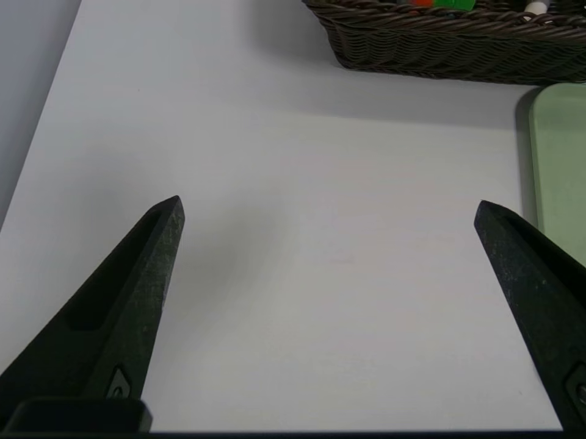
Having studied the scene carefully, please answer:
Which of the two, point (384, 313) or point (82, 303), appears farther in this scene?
point (384, 313)

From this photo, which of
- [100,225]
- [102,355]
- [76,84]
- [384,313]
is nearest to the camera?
[102,355]

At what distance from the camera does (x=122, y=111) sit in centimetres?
35.3

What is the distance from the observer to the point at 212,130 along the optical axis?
1.130 ft

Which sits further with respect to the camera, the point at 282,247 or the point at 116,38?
the point at 116,38

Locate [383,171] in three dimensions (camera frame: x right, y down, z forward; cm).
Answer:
(7.5, -4.0, 32.8)

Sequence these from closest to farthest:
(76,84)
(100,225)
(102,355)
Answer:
(102,355) < (100,225) < (76,84)

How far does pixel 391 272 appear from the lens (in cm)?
30.1

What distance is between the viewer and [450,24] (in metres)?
0.25

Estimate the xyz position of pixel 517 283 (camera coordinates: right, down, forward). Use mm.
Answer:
(58, 17, 100)

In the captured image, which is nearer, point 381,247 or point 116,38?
point 381,247

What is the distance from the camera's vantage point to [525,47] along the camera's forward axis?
0.28 m

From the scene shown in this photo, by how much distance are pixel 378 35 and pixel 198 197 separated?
18.8cm

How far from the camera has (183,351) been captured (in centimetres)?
28.6

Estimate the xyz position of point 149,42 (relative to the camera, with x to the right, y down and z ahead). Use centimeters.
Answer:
(-13.8, -16.9, 37.8)

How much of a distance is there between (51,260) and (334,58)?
0.978 feet

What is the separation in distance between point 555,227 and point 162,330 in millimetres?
314

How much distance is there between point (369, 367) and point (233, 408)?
100 millimetres

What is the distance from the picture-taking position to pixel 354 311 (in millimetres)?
292

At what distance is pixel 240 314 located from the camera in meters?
0.29

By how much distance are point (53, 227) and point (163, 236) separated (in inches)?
10.54

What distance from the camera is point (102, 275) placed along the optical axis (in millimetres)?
87

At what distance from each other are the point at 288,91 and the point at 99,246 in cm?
20.8
